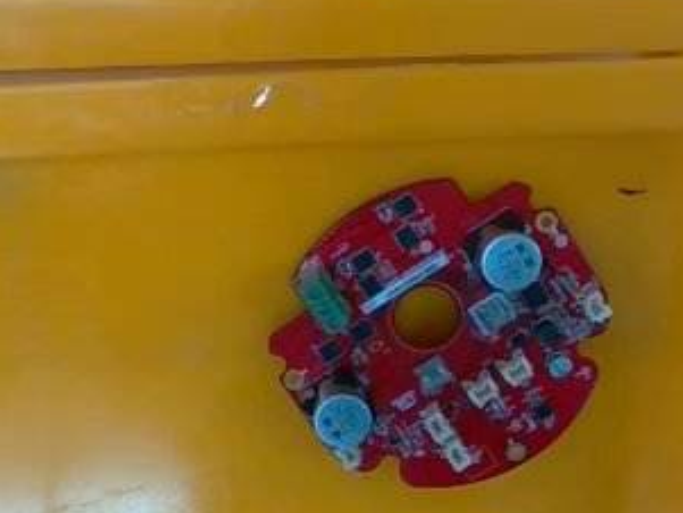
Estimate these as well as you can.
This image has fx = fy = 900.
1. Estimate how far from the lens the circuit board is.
26.2 centimetres.
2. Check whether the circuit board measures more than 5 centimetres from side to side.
Yes.
